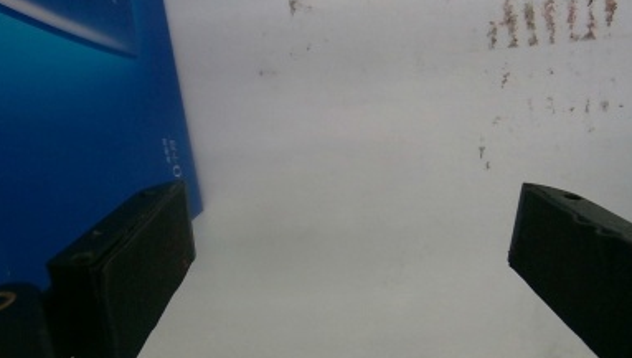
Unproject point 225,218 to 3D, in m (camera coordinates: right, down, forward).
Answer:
(-0.061, 0.027, 0.240)

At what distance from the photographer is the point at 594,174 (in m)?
0.225

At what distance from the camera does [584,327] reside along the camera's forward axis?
73mm

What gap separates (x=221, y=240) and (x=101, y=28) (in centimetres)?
14.5

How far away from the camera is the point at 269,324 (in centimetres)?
25.8

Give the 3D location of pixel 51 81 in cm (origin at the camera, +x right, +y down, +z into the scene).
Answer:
(-8.7, -3.2, 11.5)

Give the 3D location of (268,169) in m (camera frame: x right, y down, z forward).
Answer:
(-0.031, -0.006, 0.231)

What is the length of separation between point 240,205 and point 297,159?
0.050 m

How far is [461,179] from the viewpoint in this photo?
0.750 feet

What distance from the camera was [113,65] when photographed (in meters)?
0.151

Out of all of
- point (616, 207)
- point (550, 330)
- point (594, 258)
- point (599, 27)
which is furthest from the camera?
point (550, 330)

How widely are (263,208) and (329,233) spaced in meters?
0.047

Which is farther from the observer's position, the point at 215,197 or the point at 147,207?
the point at 215,197

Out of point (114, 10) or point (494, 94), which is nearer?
point (114, 10)

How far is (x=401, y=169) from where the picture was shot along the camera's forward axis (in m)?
0.228

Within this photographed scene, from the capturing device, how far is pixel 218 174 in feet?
0.764

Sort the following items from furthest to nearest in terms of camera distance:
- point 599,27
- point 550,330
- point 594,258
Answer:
point 550,330 > point 599,27 > point 594,258

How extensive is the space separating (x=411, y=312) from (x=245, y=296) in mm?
117

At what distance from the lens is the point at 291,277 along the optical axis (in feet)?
0.816

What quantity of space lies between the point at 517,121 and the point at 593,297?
0.174 m

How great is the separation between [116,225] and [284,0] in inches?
7.00

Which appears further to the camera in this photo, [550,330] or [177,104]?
[550,330]

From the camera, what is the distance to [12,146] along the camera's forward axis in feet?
0.322
